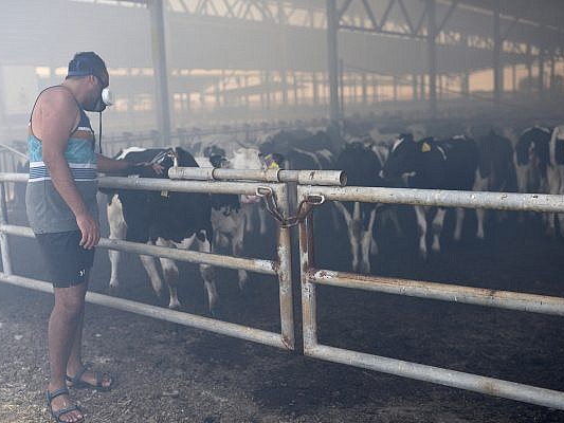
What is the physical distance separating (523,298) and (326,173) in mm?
1097

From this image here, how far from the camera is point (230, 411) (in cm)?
354

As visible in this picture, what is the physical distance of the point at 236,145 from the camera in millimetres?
12470

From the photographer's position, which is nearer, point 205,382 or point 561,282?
point 205,382

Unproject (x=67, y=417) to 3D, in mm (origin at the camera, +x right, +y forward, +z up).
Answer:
(-1192, 3478, -1142)

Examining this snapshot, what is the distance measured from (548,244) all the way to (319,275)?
5.97 meters

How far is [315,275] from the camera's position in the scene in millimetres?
3296

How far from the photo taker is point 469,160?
9379 millimetres

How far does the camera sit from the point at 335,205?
940 cm

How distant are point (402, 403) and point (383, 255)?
4.58 meters

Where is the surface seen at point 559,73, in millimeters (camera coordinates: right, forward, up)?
(24424, 56629, 12175)

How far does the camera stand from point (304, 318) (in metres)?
3.44

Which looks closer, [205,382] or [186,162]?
[205,382]

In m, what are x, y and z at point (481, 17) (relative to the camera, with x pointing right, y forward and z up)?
(12.25, 39.24, 11.91)

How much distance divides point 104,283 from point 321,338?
3082 mm

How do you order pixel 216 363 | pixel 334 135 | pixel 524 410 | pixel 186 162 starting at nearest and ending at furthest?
pixel 524 410
pixel 216 363
pixel 186 162
pixel 334 135

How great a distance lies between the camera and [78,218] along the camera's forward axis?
342 cm

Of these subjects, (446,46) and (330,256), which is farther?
(446,46)

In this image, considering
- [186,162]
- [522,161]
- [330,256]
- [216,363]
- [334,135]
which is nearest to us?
[216,363]

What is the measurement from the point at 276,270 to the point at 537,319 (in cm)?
270

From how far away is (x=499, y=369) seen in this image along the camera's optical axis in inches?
164

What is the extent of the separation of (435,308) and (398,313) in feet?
1.12

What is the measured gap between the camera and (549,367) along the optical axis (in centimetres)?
417
